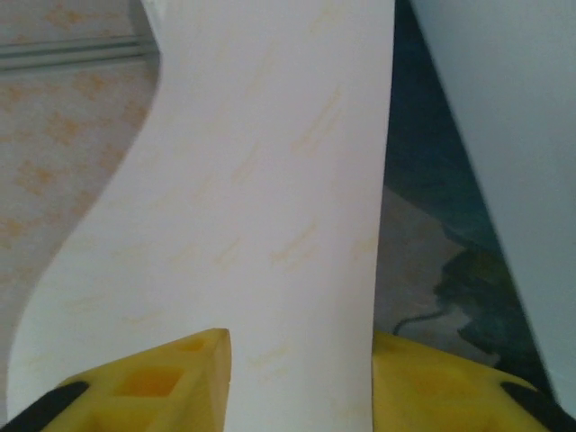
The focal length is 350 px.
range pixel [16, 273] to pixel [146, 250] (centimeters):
45
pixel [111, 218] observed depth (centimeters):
27
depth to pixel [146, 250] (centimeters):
25
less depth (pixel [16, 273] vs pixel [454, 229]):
pixel [454, 229]
